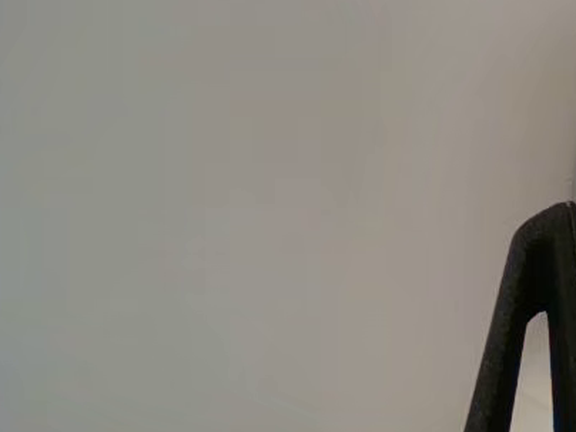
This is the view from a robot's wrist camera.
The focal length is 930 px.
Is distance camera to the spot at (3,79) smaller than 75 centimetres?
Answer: Yes
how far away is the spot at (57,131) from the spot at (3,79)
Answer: 3.6 centimetres
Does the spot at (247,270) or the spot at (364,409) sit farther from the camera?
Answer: The spot at (364,409)
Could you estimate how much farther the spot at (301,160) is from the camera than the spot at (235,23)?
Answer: 8.6 centimetres
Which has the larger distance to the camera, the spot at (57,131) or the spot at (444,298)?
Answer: The spot at (444,298)
